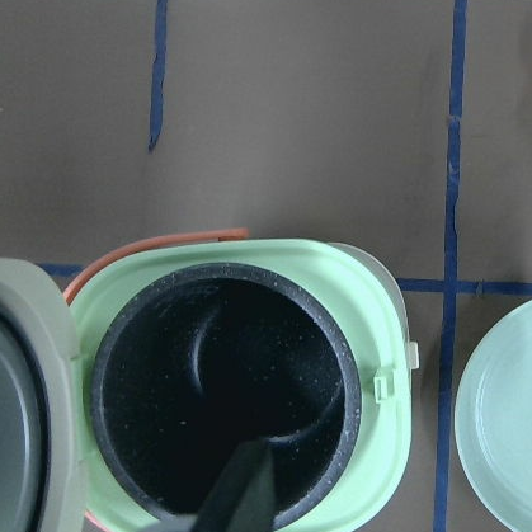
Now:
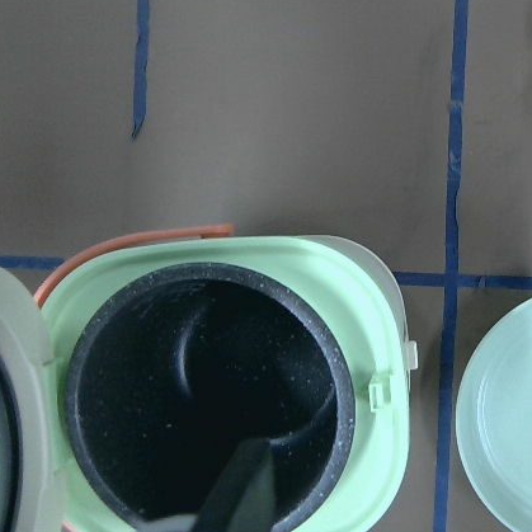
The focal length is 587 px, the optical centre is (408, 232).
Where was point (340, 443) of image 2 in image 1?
[347, 433]
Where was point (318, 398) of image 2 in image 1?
[324, 396]
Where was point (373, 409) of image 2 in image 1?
[378, 401]
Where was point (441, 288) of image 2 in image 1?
[440, 294]
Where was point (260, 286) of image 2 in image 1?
[274, 284]
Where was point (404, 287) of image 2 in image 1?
[406, 293]
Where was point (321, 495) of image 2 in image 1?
[329, 483]
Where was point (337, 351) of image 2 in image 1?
[344, 345]
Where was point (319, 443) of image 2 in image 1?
[326, 439]
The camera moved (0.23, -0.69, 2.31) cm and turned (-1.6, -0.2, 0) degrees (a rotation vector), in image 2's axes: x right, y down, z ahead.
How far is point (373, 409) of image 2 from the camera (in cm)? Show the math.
In image 1: (378, 401)
Lens distortion: small
With the camera's turn undone = (378, 401) rotated by (1.6, 0.2, 0) degrees = (380, 383)
Parallax in y = 383 - 409 = -26 px
Pixels from centre = 383 - 232 = 151 px
Depth = (focal length * move down - pixels from centre * move ahead) / parallax = (587 * (-0.69) - 151 * 2.31) / (-26) = (-405.03 - 348.81) / (-26) = -753.84 / (-26) = 29.0 cm
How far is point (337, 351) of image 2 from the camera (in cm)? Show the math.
In image 1: (344, 345)
Lens distortion: small
With the camera's turn undone = (344, 345) rotated by (1.6, 0.2, 0) degrees = (346, 328)
Parallax in y = 328 - 351 = -23 px
Pixels from centre = 328 - 232 = 96 px
Depth = (focal length * move down - pixels from centre * move ahead) / parallax = (587 * (-0.69) - 96 * 2.31) / (-23) = (-405.03 - 221.76) / (-23) = -626.79 / (-23) = 27.3 cm
